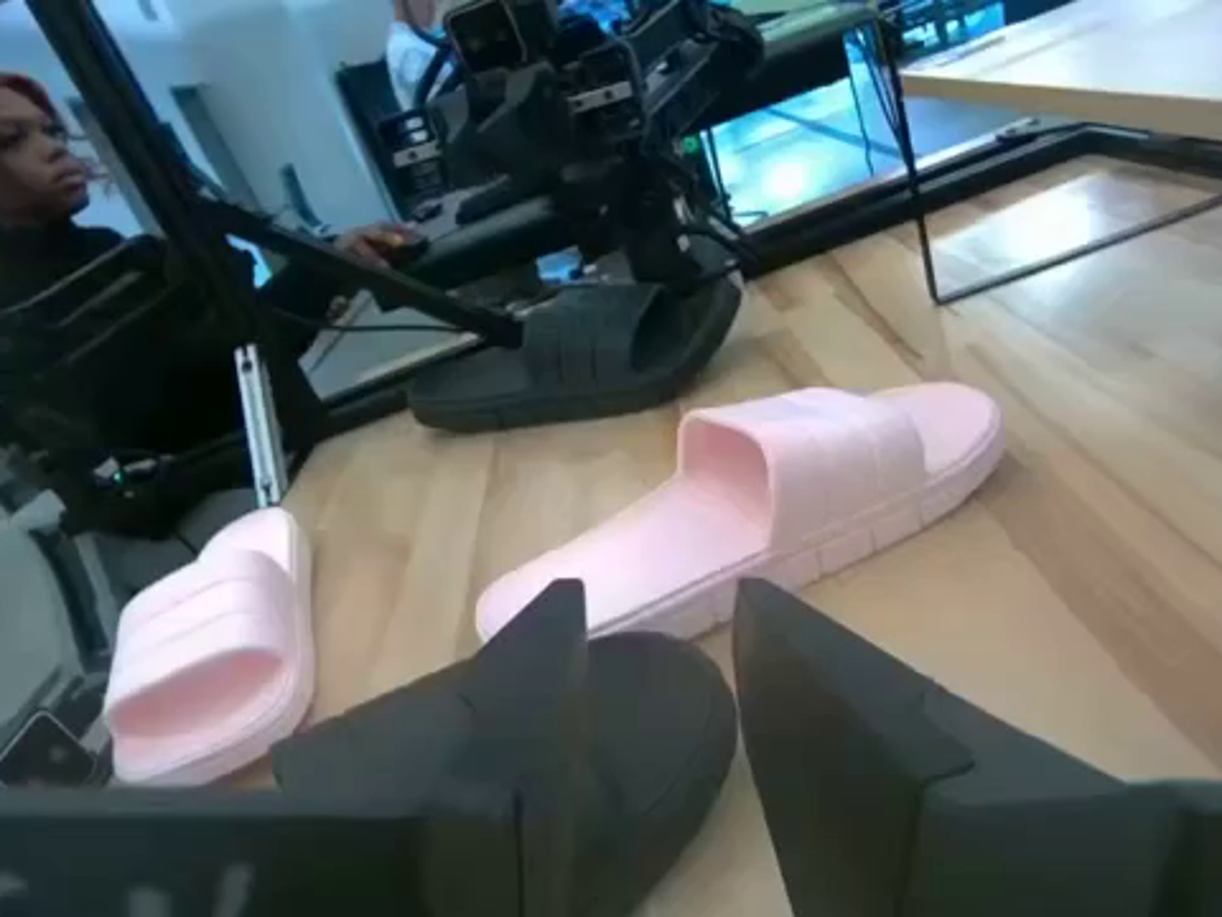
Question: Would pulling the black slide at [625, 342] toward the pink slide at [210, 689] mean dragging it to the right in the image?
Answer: no

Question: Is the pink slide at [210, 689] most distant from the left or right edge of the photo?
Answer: right

